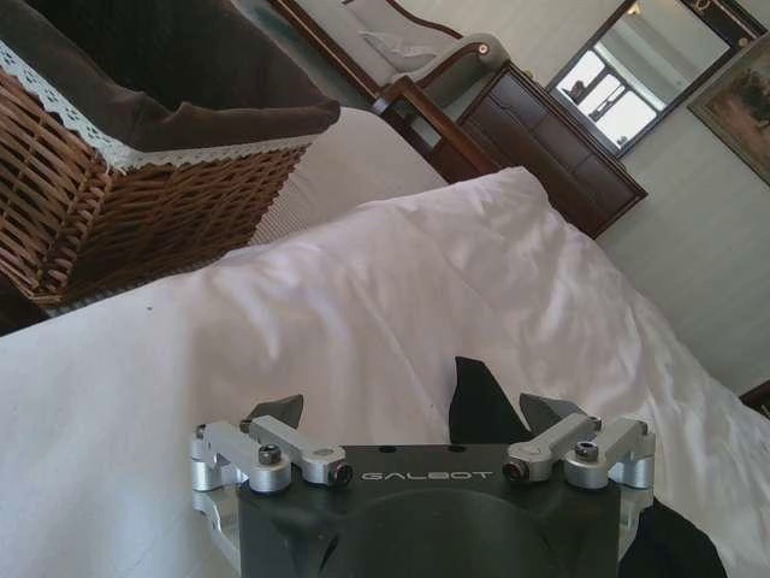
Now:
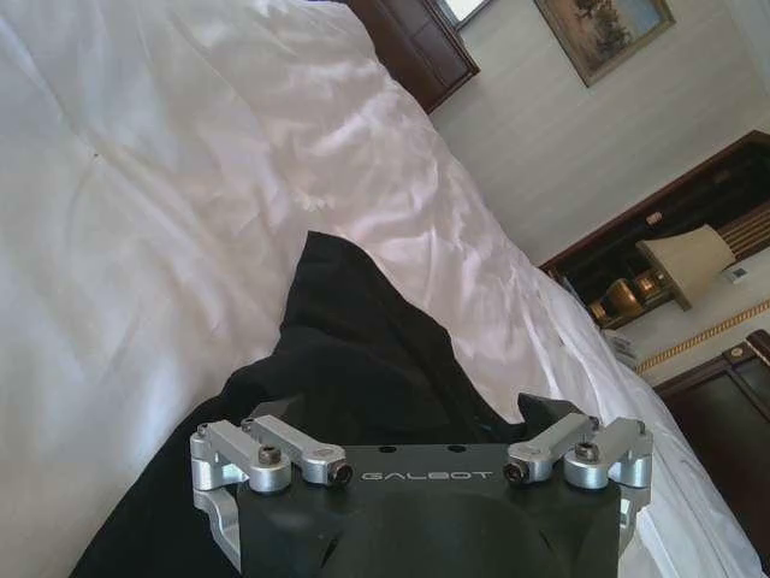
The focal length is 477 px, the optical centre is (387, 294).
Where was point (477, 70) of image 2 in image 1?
[644, 194]
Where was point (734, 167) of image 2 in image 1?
out of view
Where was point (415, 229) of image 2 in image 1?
[635, 400]
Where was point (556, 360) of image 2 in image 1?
out of view
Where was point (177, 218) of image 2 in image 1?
hidden
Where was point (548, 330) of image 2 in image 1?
out of view
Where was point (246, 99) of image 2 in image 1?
[490, 305]
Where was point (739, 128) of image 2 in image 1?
out of view
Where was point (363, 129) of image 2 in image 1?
[568, 297]
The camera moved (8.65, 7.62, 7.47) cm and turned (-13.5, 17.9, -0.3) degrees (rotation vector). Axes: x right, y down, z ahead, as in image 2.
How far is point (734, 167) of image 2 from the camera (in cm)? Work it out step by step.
Match in image 1: out of view, so can't triangulate
Depth by eye ~ 320.7 cm
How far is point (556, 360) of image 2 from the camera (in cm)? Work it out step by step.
Match in image 1: out of view, so can't triangulate
Depth by eye ~ 99.6 cm
